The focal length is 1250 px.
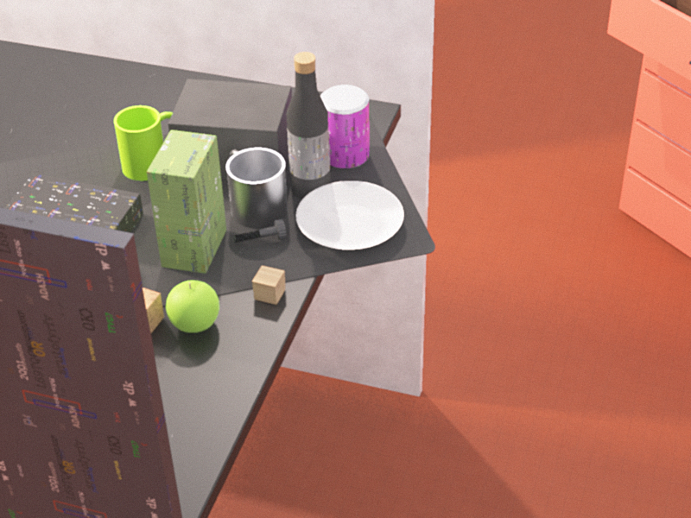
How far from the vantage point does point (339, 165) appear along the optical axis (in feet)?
6.269

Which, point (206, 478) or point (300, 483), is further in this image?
point (300, 483)

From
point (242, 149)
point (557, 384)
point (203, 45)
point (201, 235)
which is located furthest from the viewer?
point (557, 384)

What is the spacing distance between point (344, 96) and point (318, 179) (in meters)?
0.137

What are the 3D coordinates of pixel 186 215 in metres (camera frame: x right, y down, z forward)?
(-0.215, -0.059, 1.679)

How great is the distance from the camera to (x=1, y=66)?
216.0cm

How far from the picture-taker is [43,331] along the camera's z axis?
3.853ft

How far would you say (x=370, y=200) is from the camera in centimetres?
184.3

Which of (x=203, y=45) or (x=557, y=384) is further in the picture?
(x=557, y=384)

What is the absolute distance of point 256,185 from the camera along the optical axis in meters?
1.763

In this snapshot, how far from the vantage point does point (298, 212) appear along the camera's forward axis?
5.925 ft

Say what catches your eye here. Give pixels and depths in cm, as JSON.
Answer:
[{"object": "block", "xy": [269, 285], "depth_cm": 167.5}, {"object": "mug", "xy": [139, 139], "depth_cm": 185.6}]

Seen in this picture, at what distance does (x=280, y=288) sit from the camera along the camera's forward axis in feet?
5.563

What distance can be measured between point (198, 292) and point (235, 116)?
34.6 centimetres

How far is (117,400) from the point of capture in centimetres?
120.9

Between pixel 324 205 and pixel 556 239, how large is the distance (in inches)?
54.93

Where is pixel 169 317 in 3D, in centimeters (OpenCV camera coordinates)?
(-23.1, 7.7, 163.6)

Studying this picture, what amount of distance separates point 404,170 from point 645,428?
0.809 meters
